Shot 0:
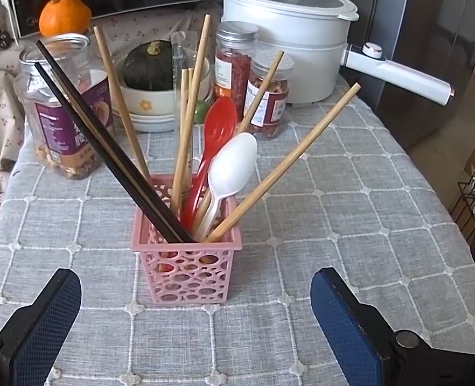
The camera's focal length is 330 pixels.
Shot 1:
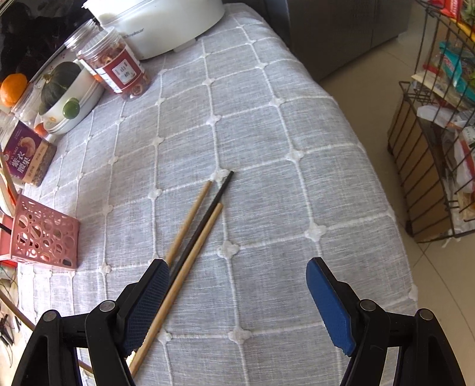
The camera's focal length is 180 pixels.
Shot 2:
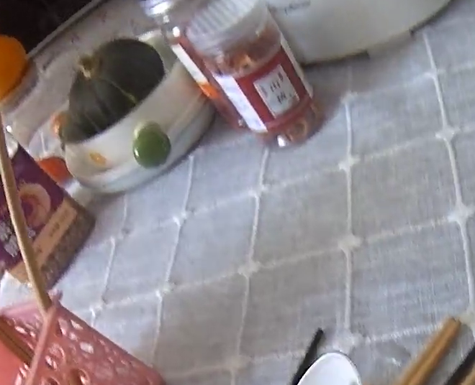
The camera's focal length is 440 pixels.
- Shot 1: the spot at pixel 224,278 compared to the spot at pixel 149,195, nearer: the spot at pixel 224,278
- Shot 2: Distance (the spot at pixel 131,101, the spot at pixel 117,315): 187 mm
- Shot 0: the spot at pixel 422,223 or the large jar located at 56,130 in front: the large jar located at 56,130
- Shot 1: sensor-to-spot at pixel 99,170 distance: 260 mm
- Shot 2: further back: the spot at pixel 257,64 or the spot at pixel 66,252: the spot at pixel 66,252
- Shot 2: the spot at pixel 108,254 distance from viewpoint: 469 mm
